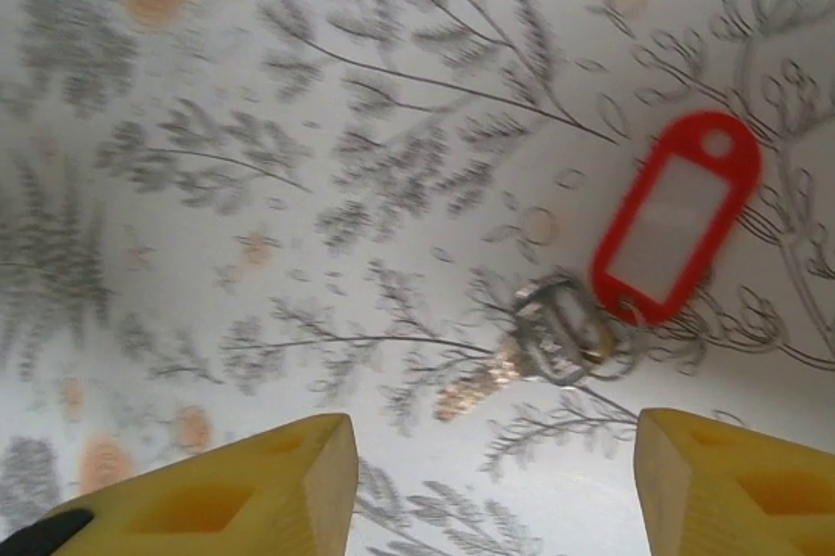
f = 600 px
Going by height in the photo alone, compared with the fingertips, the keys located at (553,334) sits higher.
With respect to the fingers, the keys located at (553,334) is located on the right.
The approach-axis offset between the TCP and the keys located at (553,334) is 46 mm.
